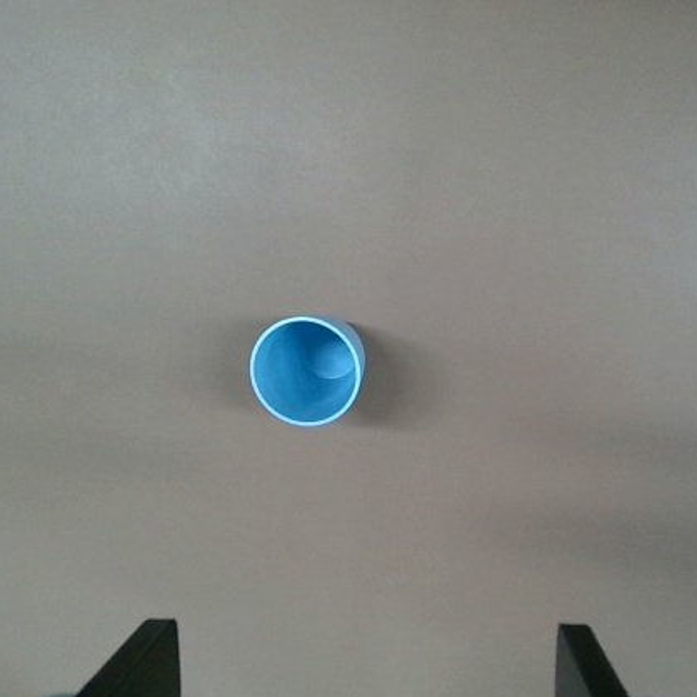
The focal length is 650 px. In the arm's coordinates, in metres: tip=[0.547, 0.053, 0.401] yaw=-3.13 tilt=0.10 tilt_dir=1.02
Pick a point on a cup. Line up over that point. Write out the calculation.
Cup: at (305, 362)
Spot straight below the gripper: (422, 380)
Error right in the image ≈ -0.100 m
Error up in the image ≈ 0.016 m
Image right, in the arm's axes = (cos(yaw), sin(yaw)) = (cos(-3.13), sin(-3.13)) = (-1.000, -0.012)
Image up, in the arm's axes = (-sin(yaw), cos(yaw)) = (0.012, -1.000)
Move = error right × image right + error up × image up = -0.100 × (-1.000, -0.012) + 0.016 × (0.012, -1.000) = (0.100, -0.015) m
Target = tip + move = (0.547, 0.053) + (0.100, -0.015) = (0.647, 0.038) m
Distance to move = √(0.100² + (-0.015)²) = 0.101 m
Lined up before the move (within 0.02 m)? 0.101 ≥ 0.02, so no
